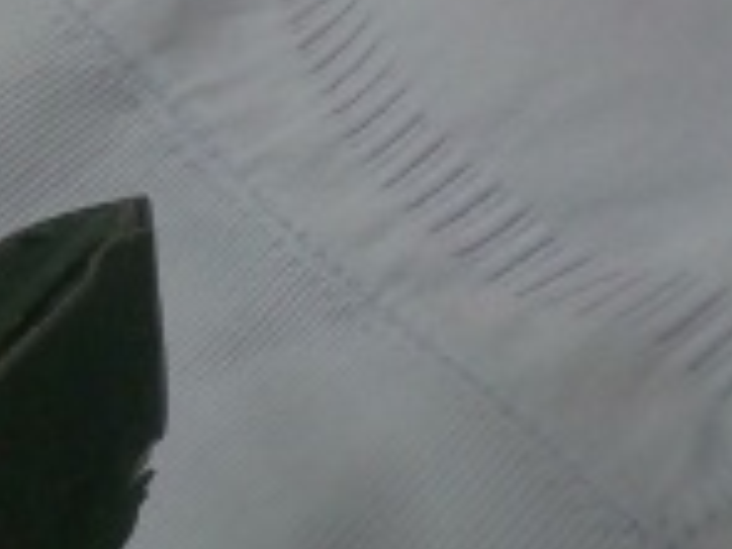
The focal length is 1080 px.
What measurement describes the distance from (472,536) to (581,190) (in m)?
0.062

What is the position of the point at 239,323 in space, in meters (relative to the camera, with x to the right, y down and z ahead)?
(-0.019, 0.007, 0.171)

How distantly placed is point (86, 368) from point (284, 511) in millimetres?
75

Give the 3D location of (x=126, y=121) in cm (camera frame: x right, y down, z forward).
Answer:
(-4.1, -2.7, 19.5)

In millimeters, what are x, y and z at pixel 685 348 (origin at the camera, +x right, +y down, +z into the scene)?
(47, 11, 154)

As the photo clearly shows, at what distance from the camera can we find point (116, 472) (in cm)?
8.6

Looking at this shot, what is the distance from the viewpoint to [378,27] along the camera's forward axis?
203 millimetres

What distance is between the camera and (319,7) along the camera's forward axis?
0.207 meters

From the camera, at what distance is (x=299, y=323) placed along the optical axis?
169 mm

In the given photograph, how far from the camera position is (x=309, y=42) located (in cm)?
20.2

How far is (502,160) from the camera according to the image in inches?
7.13

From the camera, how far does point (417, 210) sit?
0.177 metres

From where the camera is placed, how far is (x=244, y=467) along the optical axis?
0.512 ft

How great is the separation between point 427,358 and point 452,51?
66 mm

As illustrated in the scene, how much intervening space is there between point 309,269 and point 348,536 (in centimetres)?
4.5

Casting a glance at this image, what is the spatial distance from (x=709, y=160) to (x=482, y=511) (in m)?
0.073

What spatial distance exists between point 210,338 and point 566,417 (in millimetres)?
56

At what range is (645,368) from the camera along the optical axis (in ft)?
0.505
